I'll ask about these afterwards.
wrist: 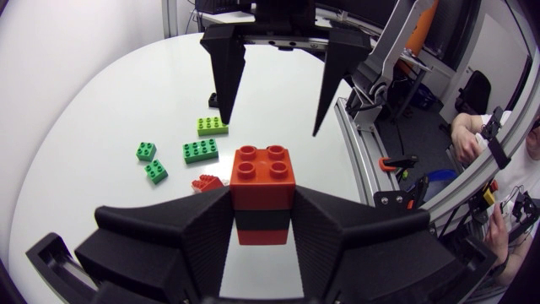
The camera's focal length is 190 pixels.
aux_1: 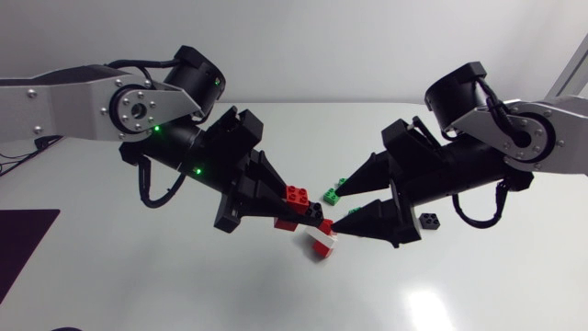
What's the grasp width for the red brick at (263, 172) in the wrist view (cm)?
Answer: 3.1
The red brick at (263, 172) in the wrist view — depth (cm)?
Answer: 9.7
